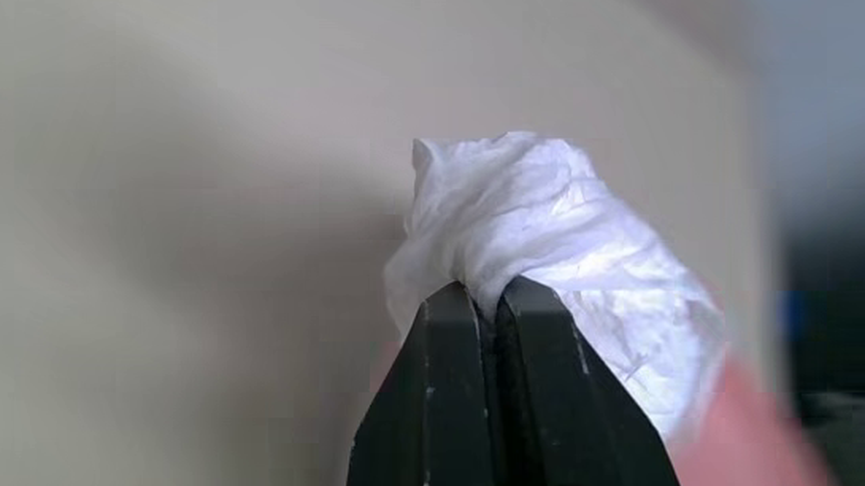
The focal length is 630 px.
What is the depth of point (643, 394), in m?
0.11
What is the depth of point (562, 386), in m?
0.07
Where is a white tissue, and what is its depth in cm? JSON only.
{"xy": [513, 205], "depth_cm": 10.8}
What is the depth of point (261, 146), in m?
0.22
